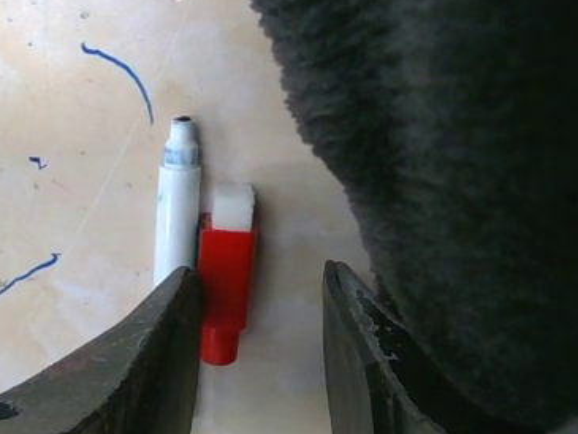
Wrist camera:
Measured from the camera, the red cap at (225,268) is 15.0 centimetres away.
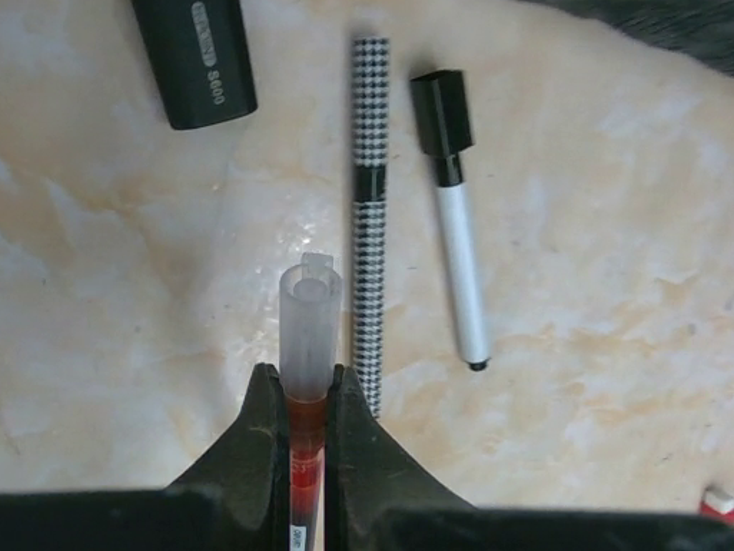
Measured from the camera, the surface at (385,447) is 9.5 centimetres away.
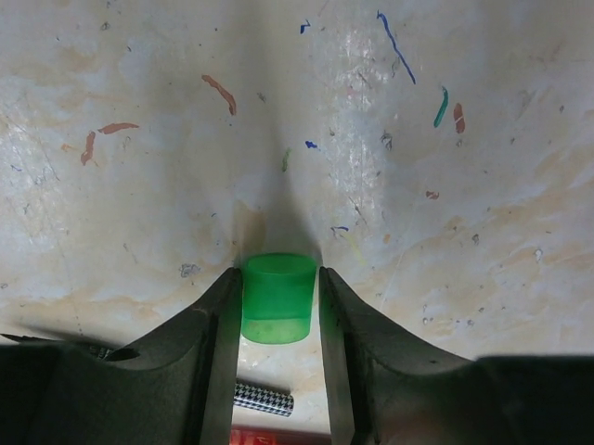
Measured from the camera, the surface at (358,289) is 16.3 centimetres away.
